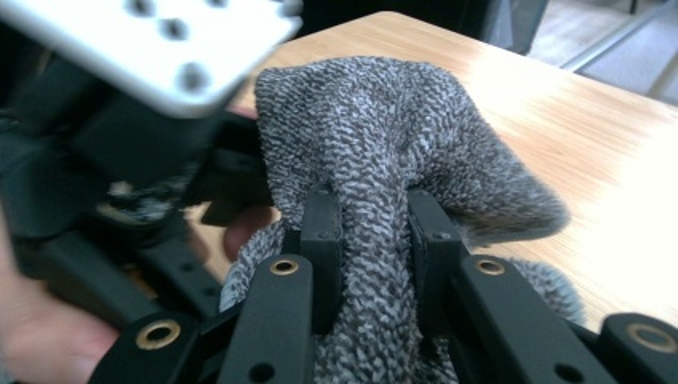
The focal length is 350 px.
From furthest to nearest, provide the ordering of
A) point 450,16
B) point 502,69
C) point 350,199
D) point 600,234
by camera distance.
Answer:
point 450,16, point 502,69, point 600,234, point 350,199

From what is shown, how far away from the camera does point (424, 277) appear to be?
7.4cm

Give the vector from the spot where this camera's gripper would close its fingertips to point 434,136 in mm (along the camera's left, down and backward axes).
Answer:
(-17, -22, 18)

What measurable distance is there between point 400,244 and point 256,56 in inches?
2.12

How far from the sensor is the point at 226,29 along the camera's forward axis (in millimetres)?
75

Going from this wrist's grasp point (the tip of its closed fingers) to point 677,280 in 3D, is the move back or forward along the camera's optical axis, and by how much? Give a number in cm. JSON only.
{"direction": "forward", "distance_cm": 12.9}

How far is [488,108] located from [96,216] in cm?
40.2

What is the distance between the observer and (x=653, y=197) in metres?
0.298

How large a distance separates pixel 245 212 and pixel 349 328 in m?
0.100

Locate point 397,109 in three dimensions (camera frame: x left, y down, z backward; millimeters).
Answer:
(-16, -22, -94)

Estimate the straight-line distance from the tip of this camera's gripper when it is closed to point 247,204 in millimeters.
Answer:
64

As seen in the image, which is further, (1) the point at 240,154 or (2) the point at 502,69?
(2) the point at 502,69

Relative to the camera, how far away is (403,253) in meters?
0.076

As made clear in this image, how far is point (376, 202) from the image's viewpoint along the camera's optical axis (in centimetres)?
7.9

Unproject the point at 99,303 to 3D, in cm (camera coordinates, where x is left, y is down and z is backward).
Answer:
(6.0, 2.8, -8.7)

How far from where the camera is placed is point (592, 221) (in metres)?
0.280

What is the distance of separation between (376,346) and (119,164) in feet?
0.229

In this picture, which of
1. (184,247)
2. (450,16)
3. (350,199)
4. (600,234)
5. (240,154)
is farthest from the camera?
(450,16)

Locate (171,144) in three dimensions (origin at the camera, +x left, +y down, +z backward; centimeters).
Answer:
(3.7, -1.0, -7.6)

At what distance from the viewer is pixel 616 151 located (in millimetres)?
343

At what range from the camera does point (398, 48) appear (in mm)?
512

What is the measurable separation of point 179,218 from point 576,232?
0.942 feet

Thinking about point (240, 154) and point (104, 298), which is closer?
point (104, 298)

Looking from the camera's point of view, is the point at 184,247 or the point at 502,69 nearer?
the point at 184,247

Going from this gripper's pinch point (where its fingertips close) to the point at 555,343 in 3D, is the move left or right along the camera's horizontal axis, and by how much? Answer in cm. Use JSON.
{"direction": "right", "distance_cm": 2.3}

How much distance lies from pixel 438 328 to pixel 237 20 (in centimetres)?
8.3

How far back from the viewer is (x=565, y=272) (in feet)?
0.807
